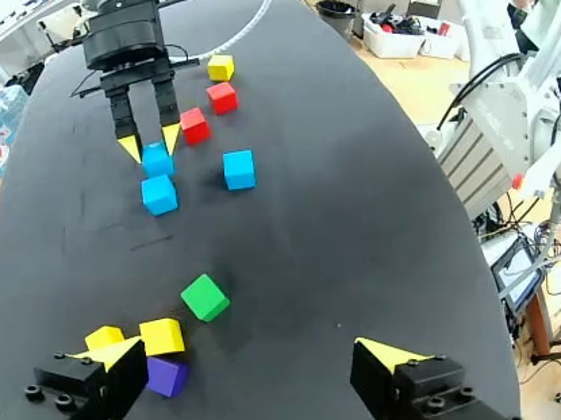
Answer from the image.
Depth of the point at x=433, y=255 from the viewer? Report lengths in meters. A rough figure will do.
Approximately 0.28 m.
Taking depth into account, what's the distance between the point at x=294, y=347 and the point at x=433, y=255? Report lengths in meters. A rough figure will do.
0.18 m or so.
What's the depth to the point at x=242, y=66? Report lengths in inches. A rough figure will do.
17 in from the camera.
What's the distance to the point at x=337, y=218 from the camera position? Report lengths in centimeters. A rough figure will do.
30 cm, roughly.
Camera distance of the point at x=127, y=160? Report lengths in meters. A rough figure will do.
It's roughly 0.34 m from the lens.
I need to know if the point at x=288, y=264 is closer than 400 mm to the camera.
Yes
